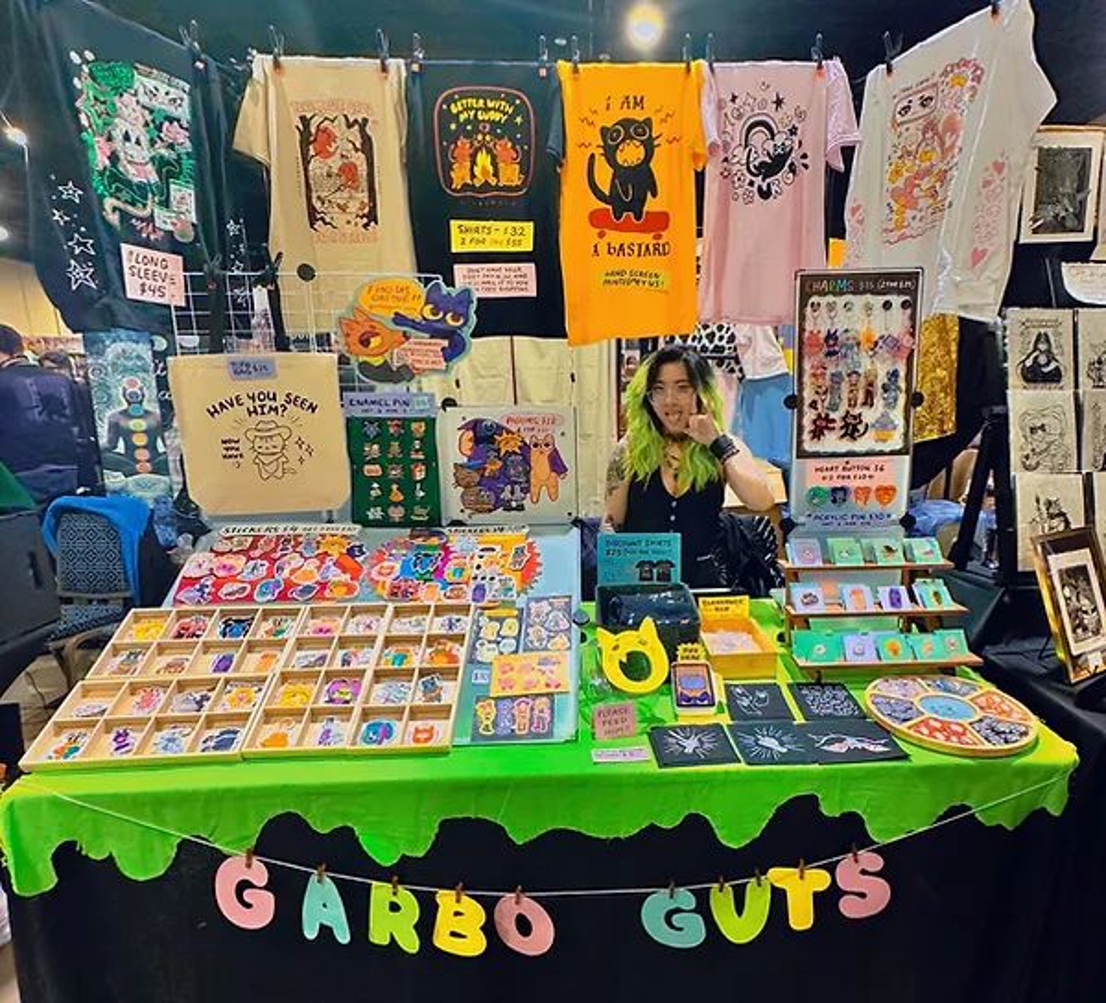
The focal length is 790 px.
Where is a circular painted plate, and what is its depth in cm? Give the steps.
Position in the image: (952, 714)
Edge pixels: (865, 696), (1036, 734)
Size in pixels = √((1036 - 865)² + (734 - 696)²) = 175 px
Physical size ≈ 31.9 cm
Depth = focal length × physical size / size in pixels = 790 × 31.9 / 175 = 144.0 cm
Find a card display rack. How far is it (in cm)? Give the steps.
Position in the image: (260, 684)
Edge pixels: (58, 710), (463, 655)
Size in pixels = √((463 - 58)² + (710 - 655)²) = 409 px
Physical size ≈ 77.5 cm
Depth = focal length × physical size / size in pixels = 790 × 77.5 / 409 = 149.7 cm
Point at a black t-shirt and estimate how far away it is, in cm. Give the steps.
Position in the image: (489, 190)
Edge pixels: (463, 65), (515, 330)
Size in pixels = √((515 - 463)² + (330 - 65)²) = 270 px
Physical size ≈ 68.0 cm
Depth = focal length × physical size / size in pixels = 790 × 68.0 / 270 = 199.0 cm
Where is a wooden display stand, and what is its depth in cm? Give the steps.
Position in the image: (876, 613)
Edge pixels: (788, 600), (981, 659)
Size in pixels = √((981 - 788)² + (659 - 600)²) = 202 px
Physical size ≈ 41.1 cm
Depth = focal length × physical size / size in pixels = 790 × 41.1 / 202 = 160.7 cm
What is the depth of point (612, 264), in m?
1.997
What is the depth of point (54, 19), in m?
1.591
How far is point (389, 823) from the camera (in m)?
1.342
